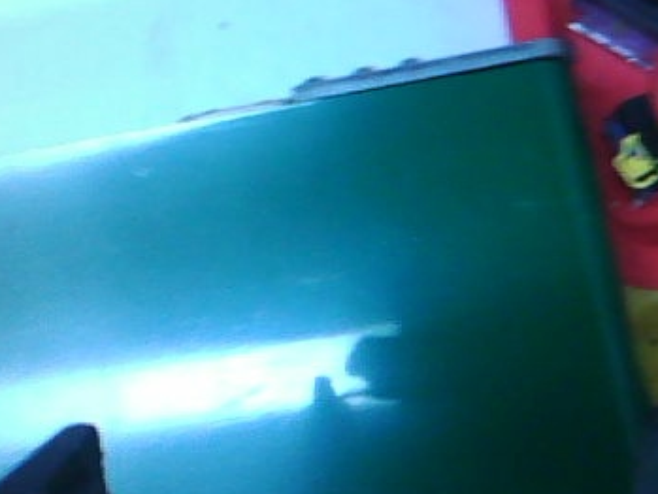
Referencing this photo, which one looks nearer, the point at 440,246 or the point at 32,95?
the point at 440,246

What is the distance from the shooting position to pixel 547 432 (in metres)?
0.24

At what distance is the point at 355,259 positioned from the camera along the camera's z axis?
0.825 feet

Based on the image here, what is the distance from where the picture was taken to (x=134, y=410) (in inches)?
9.95

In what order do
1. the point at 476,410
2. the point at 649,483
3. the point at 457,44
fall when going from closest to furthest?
the point at 649,483
the point at 476,410
the point at 457,44

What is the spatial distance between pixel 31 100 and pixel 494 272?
0.19m

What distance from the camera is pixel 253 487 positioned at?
0.811 ft

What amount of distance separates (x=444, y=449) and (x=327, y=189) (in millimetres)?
76

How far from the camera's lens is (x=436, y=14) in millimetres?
331

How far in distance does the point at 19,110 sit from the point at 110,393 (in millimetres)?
135

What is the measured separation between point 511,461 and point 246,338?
0.08 m

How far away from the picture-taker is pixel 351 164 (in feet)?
0.83

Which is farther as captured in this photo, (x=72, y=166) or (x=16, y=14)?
(x=16, y=14)

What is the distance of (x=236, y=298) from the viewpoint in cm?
25.4

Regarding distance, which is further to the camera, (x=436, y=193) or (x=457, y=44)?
(x=457, y=44)

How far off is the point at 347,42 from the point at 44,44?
0.364 feet

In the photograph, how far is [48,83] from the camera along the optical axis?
1.121 ft

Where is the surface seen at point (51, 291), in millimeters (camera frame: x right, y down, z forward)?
(-76, 12, 259)

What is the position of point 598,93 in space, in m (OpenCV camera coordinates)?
(0.093, -0.053, 0.317)

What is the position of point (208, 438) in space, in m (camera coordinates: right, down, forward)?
(-0.032, 0.051, 0.250)

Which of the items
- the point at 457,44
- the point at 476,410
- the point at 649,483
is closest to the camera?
the point at 649,483

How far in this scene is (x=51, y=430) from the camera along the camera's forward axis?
254 mm

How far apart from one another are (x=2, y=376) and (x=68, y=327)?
2.2cm
